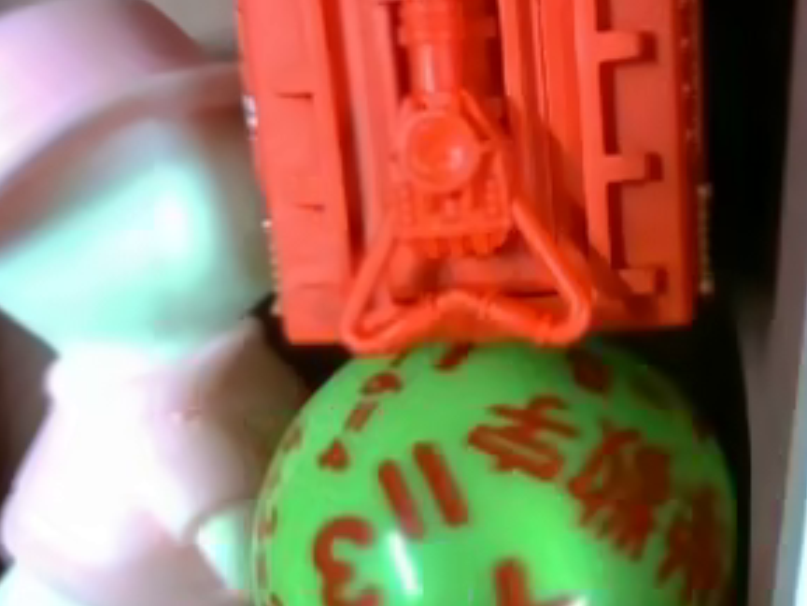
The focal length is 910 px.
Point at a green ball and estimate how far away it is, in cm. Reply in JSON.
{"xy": [497, 545], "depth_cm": 9.9}
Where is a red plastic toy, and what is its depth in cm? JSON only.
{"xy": [472, 99], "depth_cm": 8.4}
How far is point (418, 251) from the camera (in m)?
0.088
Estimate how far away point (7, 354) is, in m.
0.183
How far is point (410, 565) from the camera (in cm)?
9.9
